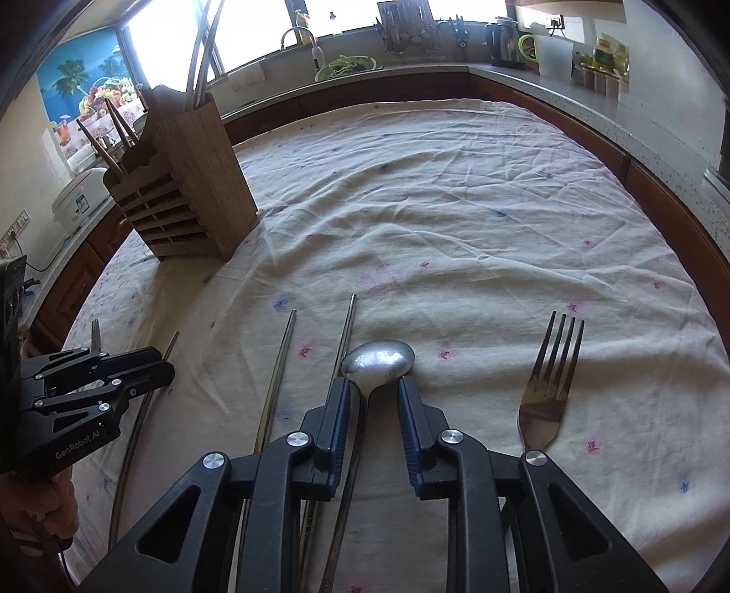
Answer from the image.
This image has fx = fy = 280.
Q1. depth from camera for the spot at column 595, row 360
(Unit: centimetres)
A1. 10.8 centimeters

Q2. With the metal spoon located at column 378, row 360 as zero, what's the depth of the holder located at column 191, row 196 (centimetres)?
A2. 4.5 centimeters

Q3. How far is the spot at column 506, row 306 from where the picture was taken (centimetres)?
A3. 14.2 centimeters

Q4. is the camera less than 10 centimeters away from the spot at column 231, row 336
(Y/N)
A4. N

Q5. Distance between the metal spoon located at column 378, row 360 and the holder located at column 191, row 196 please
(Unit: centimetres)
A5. 19.0 centimeters

